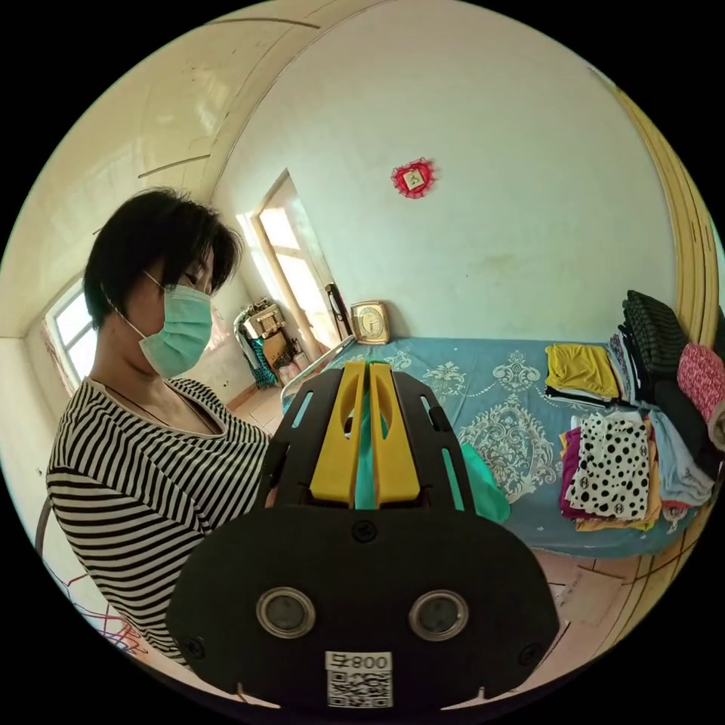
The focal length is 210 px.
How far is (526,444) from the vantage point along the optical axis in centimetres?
78.2

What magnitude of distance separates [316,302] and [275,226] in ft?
4.359

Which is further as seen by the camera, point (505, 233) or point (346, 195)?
point (346, 195)

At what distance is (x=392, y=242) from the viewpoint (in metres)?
1.649

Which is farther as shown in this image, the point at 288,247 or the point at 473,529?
the point at 288,247

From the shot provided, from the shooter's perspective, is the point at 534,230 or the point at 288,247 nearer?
the point at 534,230

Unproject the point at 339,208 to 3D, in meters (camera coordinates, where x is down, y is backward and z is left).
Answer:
(-1.551, -1.712, 0.257)

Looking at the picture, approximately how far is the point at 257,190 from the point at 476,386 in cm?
353.6

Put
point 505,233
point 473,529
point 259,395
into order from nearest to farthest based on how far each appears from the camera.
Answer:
point 473,529 < point 505,233 < point 259,395

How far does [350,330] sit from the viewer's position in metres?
2.652

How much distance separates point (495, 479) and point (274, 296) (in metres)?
3.862

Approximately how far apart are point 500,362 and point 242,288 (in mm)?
4623

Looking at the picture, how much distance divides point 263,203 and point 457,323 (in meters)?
3.036

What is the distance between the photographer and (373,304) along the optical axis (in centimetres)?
212.6

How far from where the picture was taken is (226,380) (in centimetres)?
383.7

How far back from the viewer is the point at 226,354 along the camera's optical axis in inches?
149.19

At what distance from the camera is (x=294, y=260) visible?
2.760 metres

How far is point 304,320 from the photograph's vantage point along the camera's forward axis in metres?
3.467

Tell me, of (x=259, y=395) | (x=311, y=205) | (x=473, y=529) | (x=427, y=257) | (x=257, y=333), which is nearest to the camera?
(x=473, y=529)

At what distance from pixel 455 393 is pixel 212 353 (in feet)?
14.135

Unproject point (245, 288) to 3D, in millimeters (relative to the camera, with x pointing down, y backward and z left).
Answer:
(-1671, -3870, 2521)

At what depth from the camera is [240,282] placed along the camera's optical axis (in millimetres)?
3778

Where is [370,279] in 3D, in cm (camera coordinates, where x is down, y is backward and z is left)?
(-90.0, -203.2, -4.4)
